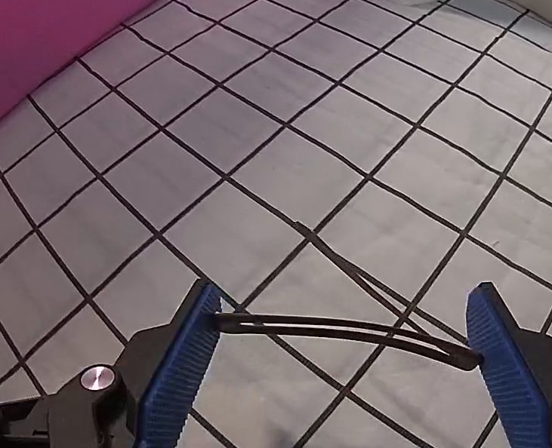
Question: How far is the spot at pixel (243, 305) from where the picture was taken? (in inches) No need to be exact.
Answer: 7 in

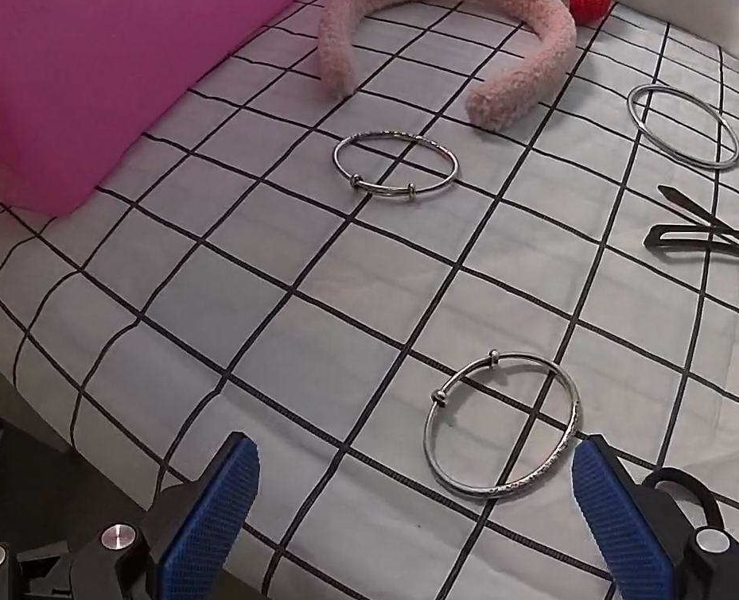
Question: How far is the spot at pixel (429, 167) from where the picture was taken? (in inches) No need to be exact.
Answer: 8 in

